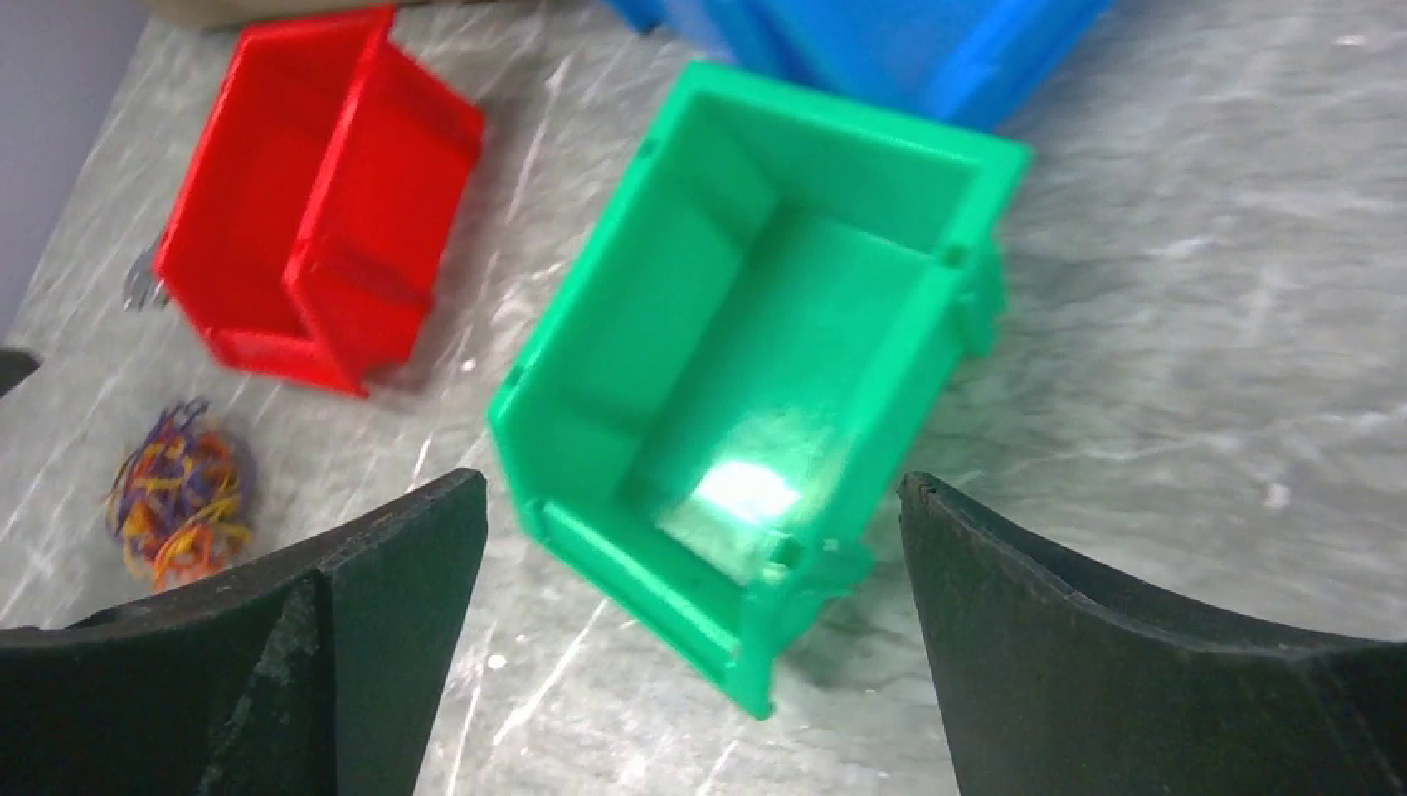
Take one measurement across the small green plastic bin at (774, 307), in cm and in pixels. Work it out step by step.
True size ≈ 17.9 cm
Edges: (615, 599), (895, 113)
Apparent size = sqrt((895 - 615)^2 + (599 - 113)^2) = 561 px
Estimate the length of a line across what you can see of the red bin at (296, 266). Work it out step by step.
True size ≈ 13.4 cm
Edges: (197, 144), (445, 238)
Apparent size = sqrt((445 - 197)^2 + (238 - 144)^2) = 265 px
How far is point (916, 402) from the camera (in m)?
0.238
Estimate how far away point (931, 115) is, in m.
0.227
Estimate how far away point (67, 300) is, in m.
0.560
